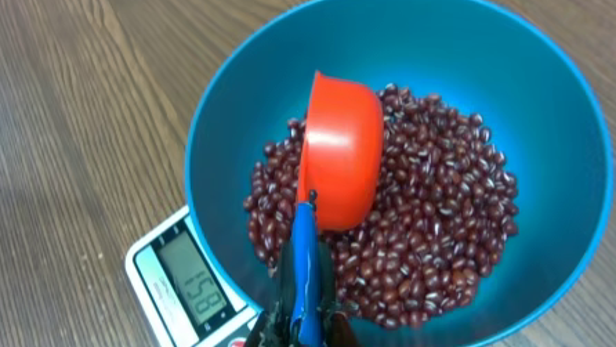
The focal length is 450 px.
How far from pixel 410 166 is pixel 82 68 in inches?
11.04

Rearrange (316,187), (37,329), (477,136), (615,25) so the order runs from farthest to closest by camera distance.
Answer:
1. (615,25)
2. (37,329)
3. (477,136)
4. (316,187)

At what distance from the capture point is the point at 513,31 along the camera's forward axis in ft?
0.65

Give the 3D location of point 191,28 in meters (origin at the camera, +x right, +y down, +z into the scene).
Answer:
(-0.094, -0.118, 0.364)

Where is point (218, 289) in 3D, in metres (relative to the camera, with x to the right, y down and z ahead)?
(-0.049, 0.064, 0.249)

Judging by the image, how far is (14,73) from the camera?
36.8cm

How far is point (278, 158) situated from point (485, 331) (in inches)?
5.10

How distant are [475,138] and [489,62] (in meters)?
0.04

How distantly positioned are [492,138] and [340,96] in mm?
107

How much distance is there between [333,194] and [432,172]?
0.266 feet

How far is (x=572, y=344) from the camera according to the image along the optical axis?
0.754ft

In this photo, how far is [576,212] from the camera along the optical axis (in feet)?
0.56

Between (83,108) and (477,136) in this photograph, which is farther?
(83,108)

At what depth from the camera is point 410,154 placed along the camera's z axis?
23.1cm

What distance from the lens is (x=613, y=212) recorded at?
0.842 ft

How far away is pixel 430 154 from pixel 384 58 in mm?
58

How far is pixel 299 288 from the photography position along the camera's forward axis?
0.09 metres

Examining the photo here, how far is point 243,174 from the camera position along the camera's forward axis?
225 millimetres

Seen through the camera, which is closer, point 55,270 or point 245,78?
point 245,78

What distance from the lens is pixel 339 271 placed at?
20.4 centimetres

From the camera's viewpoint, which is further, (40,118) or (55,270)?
(40,118)

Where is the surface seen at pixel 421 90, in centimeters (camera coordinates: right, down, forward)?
(6.4, -4.6, 25.0)

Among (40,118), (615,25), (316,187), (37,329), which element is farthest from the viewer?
(40,118)
